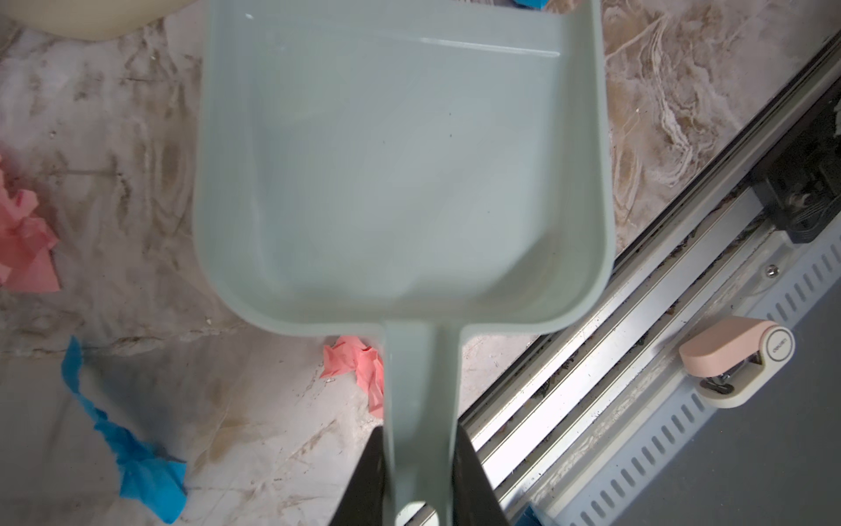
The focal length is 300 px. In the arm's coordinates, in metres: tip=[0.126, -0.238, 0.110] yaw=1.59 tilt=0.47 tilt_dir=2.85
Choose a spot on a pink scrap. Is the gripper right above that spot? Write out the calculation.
Pink scrap: pixel (359, 364)
Going straight down, the gripper lands at: (412, 448)
Gap right in the image ≈ -0.018 m
Gap up in the image ≈ -0.002 m
Image right, in the arm's axes = (cos(yaw), sin(yaw)) = (cos(1.59), sin(1.59)) = (-0.019, 1.000)
Image up, in the arm's axes = (-sin(yaw), cos(yaw)) = (-1.000, -0.019)
Move = gap right · image right + gap up · image up = -0.018 · (-0.019, 1.000) + (-0.002) · (-1.000, -0.019) = (0.002, -0.018) m
New position = tip + move = (0.126, -0.238) + (0.002, -0.018) = (0.128, -0.256) m
Distance to move = √(0.002² + (-0.018)²) = 0.018 m
Lined up (within 0.02 m)? 0.018 < 0.02, so yes
